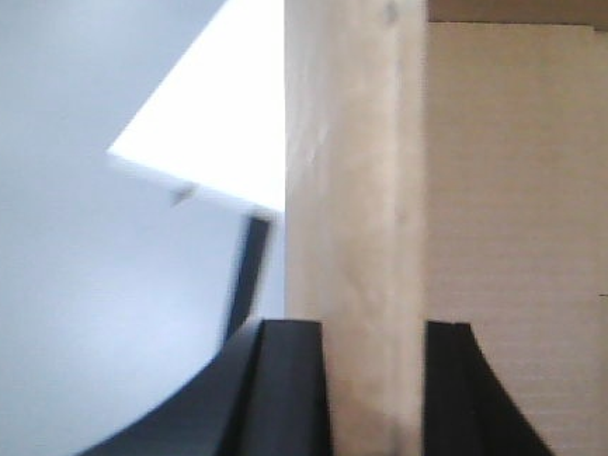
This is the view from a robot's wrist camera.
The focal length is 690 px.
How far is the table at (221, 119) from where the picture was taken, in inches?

Close to 28.6 inches.

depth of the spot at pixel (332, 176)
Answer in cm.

Approximately 9.7 centimeters.

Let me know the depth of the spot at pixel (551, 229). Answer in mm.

316 millimeters, roughly.

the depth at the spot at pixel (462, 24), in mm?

About 325 millimeters.

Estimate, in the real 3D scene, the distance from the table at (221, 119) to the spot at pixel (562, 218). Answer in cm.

Somewhere around 47.1 centimeters.

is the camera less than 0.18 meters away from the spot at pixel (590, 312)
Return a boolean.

False

